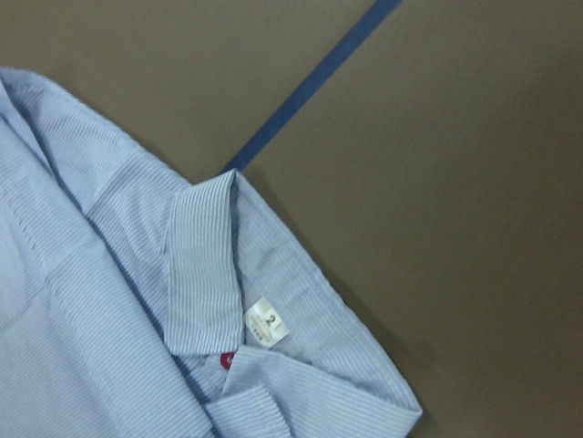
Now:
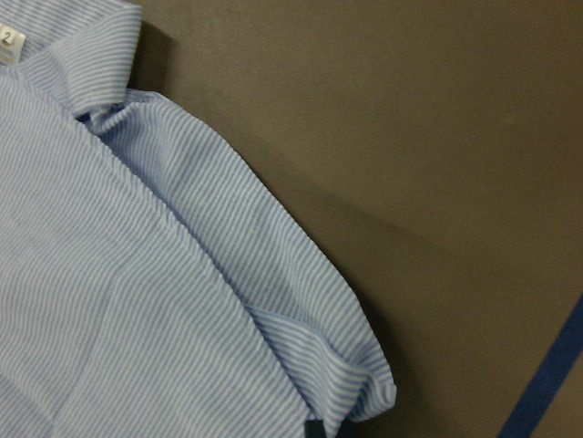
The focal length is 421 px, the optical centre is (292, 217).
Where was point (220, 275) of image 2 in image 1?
out of view
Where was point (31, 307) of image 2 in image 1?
out of view
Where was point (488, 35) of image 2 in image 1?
out of view
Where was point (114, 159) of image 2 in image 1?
out of view
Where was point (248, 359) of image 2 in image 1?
out of view
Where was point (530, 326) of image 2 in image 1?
out of view
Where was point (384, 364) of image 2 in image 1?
out of view
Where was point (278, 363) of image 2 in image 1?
out of view
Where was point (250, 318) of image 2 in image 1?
out of view
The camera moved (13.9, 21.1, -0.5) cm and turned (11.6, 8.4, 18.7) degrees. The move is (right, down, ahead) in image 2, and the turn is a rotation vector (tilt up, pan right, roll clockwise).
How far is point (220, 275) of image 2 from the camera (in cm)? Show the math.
In image 1: out of view, so can't triangulate
Estimated depth ≈ 17.7 cm
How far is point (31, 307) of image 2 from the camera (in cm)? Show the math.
In image 1: out of view, so can't triangulate
Estimated depth ≈ 20.1 cm
